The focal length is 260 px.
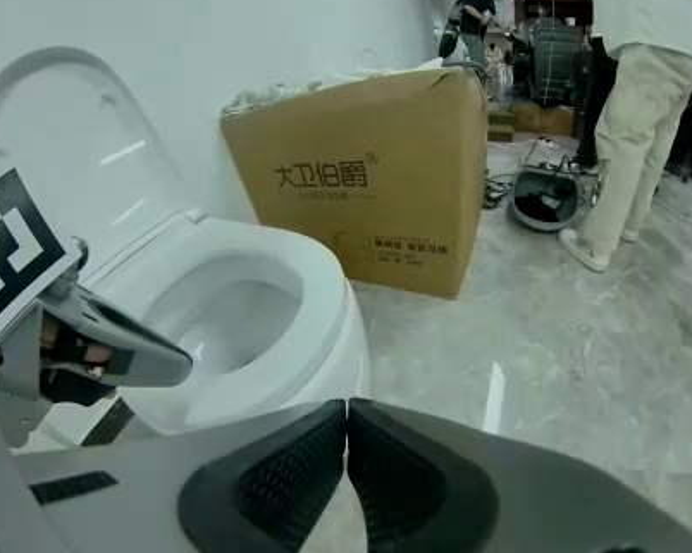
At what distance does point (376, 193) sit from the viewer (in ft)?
2.274

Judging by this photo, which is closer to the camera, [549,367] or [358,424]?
[358,424]

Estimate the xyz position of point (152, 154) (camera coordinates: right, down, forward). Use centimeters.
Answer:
(-44.7, -27.8, 48.6)

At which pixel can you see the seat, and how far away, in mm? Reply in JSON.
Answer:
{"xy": [324, 307], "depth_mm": 281}

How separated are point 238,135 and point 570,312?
124.2cm

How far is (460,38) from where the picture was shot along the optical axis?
219.9cm

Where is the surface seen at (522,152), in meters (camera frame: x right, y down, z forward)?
(1.412, -0.989, 1.720)

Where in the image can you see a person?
(632, 30)

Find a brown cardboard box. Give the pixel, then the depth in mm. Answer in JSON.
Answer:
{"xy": [377, 195], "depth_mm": 694}

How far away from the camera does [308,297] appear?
0.977 ft

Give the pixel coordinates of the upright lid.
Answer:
(59,149)

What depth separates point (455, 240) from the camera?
67.6cm

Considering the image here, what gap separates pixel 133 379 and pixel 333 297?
0.202 meters

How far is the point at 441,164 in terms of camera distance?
1.830ft

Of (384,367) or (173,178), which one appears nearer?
(173,178)

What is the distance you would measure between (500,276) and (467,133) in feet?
1.784

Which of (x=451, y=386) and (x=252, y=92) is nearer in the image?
(x=451, y=386)

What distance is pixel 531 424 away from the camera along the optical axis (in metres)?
0.488

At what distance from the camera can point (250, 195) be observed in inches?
37.93

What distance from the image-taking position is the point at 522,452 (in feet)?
0.205

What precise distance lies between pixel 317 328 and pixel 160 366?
145 millimetres
